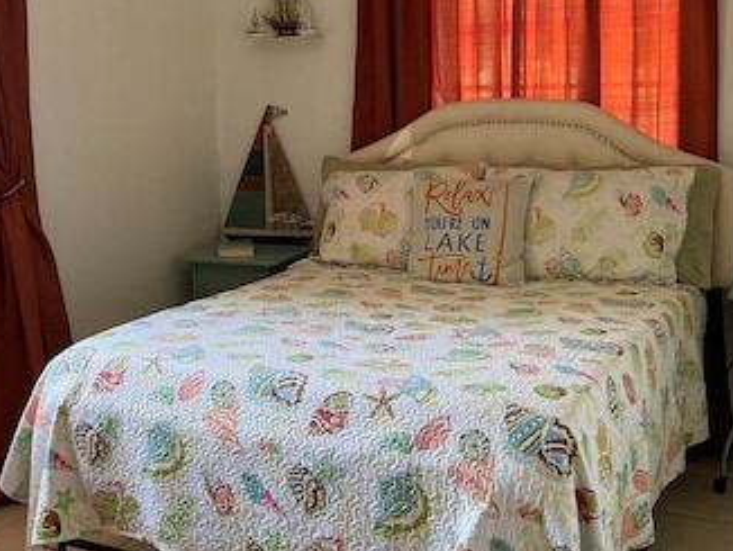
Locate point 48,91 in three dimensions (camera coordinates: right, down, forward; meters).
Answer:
(-1.12, -0.65, 3.49)

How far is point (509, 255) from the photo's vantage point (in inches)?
137

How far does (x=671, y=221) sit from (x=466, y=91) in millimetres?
1020

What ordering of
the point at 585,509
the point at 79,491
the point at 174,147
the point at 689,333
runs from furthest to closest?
1. the point at 174,147
2. the point at 689,333
3. the point at 79,491
4. the point at 585,509

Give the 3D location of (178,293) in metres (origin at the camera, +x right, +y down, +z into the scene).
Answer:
(-0.81, 0.08, 4.35)

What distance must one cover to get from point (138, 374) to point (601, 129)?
2096 millimetres

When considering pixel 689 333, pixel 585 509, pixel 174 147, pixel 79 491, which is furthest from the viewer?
pixel 174 147

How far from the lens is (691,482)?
12.1 feet

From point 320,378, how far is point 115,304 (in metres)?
1.80

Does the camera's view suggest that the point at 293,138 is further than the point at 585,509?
Yes

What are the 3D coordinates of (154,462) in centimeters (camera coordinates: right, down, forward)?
(-51, 45, 243)

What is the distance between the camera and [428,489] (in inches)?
85.9

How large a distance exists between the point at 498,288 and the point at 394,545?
4.38ft

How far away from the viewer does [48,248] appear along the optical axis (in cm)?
342

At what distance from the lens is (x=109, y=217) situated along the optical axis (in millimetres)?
3869

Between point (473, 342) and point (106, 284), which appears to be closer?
point (473, 342)

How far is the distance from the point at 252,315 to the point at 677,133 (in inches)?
71.5

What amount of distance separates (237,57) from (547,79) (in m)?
1.38

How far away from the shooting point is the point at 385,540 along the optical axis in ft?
7.32

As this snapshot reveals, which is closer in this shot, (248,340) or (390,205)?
(248,340)

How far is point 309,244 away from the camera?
4.31m

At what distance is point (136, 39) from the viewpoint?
13.0 ft

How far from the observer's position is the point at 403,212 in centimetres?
373
